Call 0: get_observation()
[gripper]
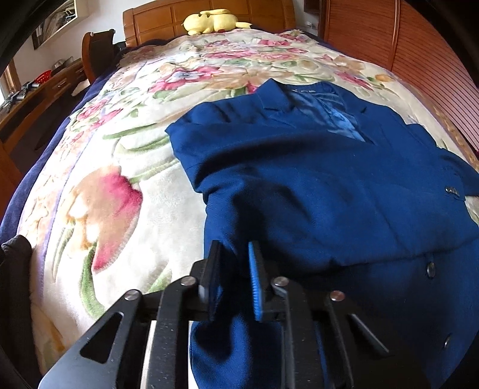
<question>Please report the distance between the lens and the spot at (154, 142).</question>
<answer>about 22.5 cm</answer>
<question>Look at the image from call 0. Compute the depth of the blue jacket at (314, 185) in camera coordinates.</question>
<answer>about 15.0 cm</answer>
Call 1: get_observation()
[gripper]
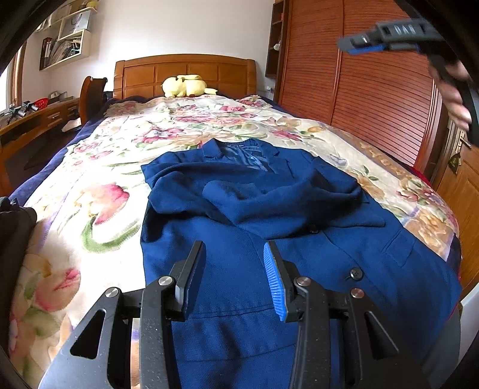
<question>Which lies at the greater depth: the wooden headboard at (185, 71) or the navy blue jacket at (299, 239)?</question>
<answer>the wooden headboard</answer>
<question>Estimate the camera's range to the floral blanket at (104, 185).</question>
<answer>about 31.4 cm</answer>
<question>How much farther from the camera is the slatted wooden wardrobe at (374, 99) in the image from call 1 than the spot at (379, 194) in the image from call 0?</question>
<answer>51.4 cm</answer>
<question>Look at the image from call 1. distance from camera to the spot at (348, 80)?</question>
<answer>about 77.1 cm</answer>
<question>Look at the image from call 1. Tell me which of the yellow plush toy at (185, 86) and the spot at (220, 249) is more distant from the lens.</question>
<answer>the yellow plush toy at (185, 86)</answer>
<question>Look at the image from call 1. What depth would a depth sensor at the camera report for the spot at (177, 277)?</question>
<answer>about 8.0 cm</answer>
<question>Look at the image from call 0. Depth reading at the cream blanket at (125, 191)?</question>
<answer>about 18.0 cm</answer>
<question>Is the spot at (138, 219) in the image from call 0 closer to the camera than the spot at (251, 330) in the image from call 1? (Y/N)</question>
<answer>N</answer>
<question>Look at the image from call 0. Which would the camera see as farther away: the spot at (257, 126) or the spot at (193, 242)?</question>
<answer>the spot at (257, 126)</answer>
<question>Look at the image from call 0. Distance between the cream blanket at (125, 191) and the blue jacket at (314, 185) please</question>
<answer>about 19.3 cm</answer>
